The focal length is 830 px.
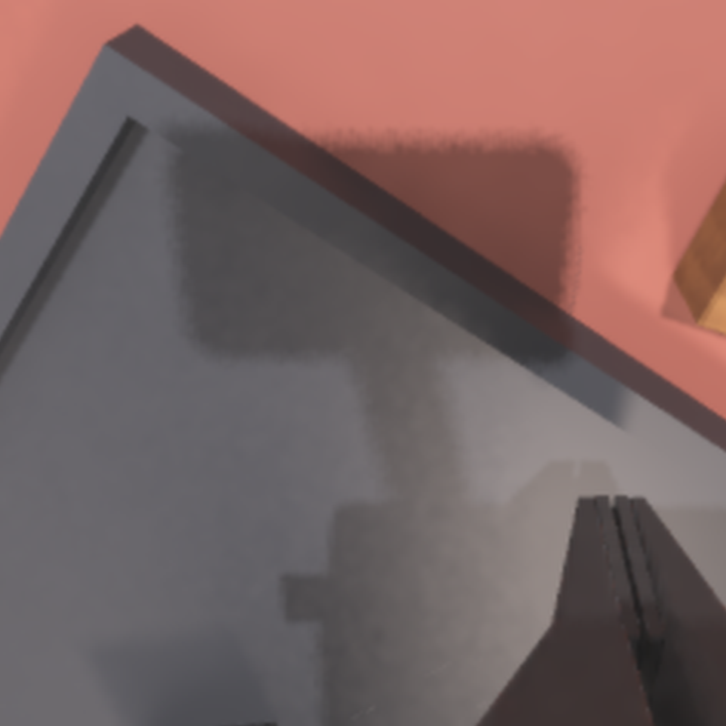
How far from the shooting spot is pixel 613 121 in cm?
12.1

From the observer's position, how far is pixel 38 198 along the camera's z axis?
0.122m

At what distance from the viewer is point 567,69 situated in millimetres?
117

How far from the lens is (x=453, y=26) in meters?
0.115

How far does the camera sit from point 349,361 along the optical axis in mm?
146

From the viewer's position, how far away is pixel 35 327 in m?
0.147

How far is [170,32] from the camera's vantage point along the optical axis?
4.72 inches
